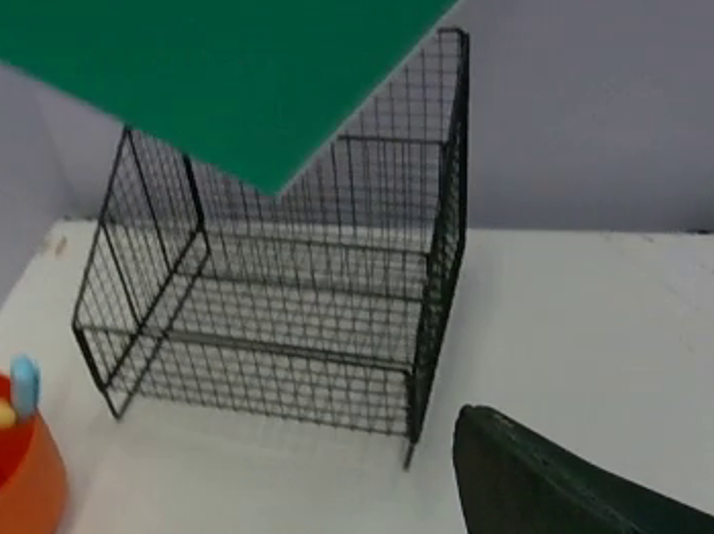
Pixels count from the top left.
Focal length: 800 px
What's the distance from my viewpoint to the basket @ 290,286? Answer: Approx. 757 millimetres.
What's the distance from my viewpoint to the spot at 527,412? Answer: Approx. 632 millimetres.
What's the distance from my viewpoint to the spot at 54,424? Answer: Approx. 644 millimetres.
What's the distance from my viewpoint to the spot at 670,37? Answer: Approx. 711 millimetres.
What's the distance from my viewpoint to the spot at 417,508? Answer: Approx. 569 millimetres.
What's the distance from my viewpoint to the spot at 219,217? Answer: Approx. 856 millimetres.
